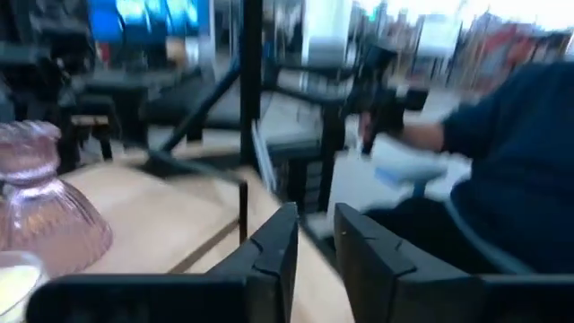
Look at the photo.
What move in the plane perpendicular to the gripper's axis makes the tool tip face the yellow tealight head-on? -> 14.4 centimeters left and 4.5 centimeters down should do it.
